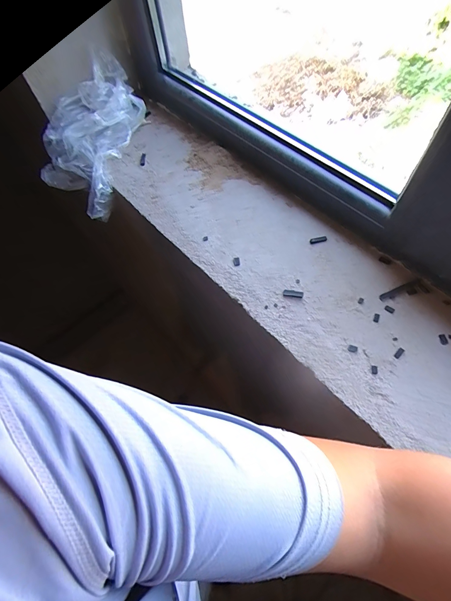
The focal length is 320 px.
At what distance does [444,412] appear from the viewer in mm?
408

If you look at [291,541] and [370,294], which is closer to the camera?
[291,541]

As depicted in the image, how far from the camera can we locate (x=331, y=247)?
1.745 ft

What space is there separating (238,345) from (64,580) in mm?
820

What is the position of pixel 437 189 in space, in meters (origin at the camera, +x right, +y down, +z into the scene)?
(0.255, -0.134, 0.384)

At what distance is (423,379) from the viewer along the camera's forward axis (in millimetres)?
428

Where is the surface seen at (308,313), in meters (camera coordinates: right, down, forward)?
(0.126, 0.019, 0.484)

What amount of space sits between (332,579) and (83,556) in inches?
88.20

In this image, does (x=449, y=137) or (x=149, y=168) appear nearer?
(x=449, y=137)

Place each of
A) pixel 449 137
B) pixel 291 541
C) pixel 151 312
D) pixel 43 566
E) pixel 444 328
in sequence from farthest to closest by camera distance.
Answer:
pixel 151 312 → pixel 444 328 → pixel 449 137 → pixel 291 541 → pixel 43 566

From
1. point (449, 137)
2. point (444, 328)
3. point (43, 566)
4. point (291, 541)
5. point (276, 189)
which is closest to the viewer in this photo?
point (43, 566)

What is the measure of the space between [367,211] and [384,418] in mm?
305

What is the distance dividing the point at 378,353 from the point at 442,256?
0.155 m

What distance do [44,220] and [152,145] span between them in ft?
1.163

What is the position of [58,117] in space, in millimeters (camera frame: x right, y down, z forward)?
(-353, -387, 673)

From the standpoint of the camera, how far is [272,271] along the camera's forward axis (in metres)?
0.516

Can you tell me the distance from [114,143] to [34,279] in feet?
1.696

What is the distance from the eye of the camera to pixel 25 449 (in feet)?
0.410

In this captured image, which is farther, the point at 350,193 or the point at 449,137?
the point at 350,193

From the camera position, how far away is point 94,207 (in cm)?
62.1

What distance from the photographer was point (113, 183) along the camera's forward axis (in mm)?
635

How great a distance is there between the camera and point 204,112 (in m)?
0.637

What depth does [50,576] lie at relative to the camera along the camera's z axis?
0.387ft
